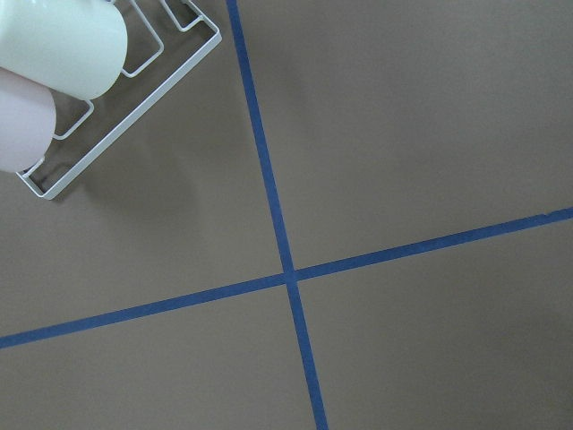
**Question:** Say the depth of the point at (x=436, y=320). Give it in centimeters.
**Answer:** About 36.3 centimeters

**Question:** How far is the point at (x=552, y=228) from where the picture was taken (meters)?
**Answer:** About 0.368 meters

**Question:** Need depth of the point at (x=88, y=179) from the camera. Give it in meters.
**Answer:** About 0.393 meters

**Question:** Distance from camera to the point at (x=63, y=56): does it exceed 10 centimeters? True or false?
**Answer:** True

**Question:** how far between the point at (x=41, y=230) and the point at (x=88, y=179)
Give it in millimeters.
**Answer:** About 64 millimeters

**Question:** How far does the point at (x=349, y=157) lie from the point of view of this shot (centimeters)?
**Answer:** About 38.5 centimeters

